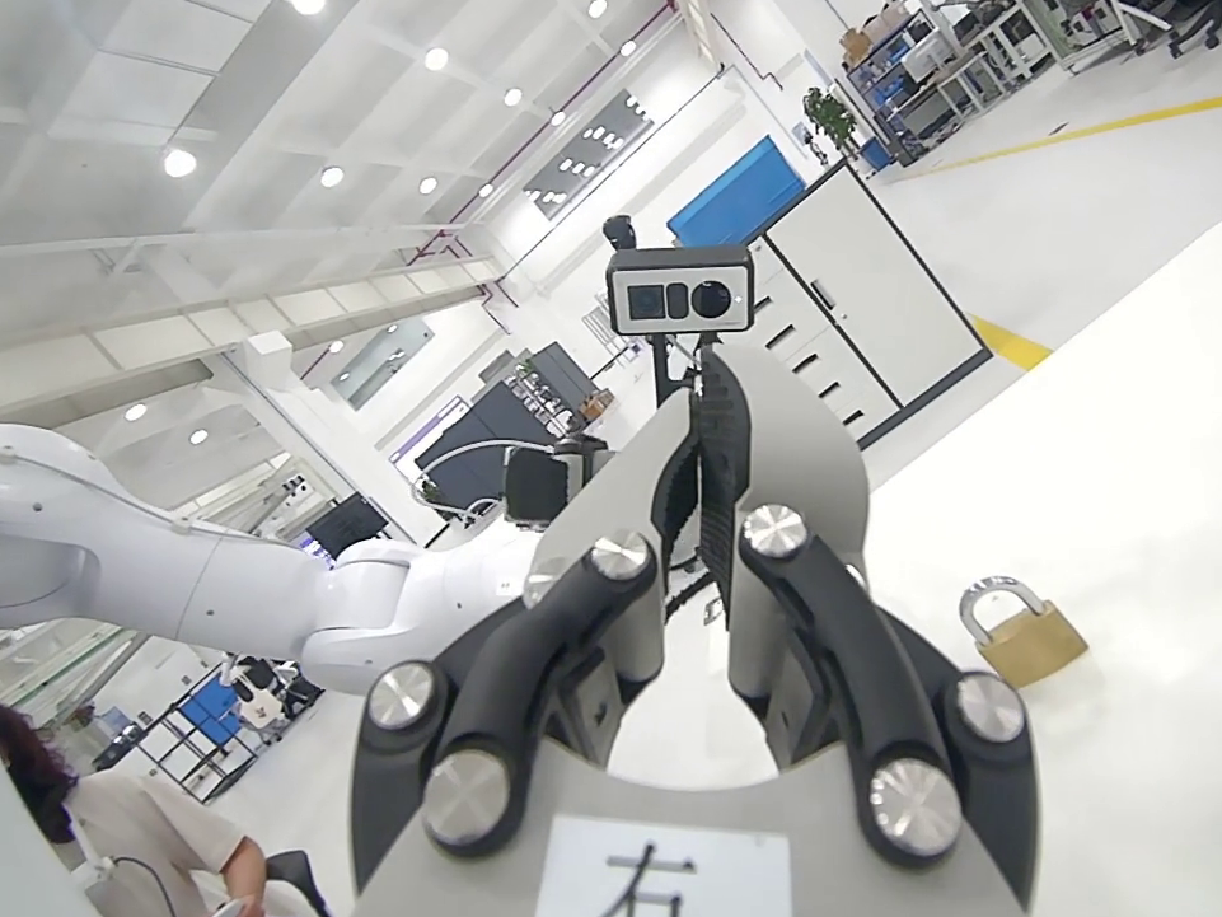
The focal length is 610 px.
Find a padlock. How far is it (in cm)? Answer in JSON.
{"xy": [1020, 635], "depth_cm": 29.8}
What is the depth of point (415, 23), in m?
4.28
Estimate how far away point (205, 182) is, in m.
3.96
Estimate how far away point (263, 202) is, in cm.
457.6
